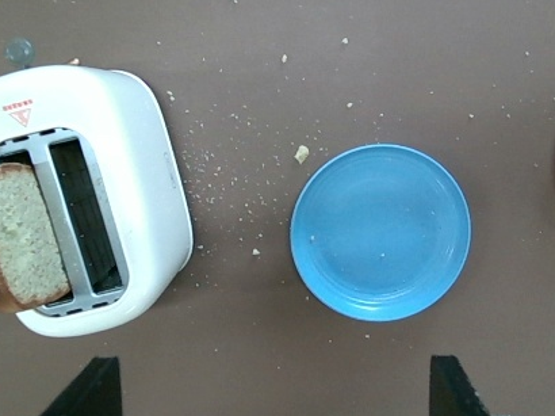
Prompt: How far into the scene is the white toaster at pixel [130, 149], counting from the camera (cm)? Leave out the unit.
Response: 43.5

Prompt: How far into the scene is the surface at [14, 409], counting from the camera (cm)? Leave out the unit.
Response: 64.4

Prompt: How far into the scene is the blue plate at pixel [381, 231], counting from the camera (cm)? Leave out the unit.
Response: 58.7

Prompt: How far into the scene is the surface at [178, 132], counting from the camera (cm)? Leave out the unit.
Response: 57.6

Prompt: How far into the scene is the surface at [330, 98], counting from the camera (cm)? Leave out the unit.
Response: 56.6

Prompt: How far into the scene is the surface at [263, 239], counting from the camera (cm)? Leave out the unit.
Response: 59.8

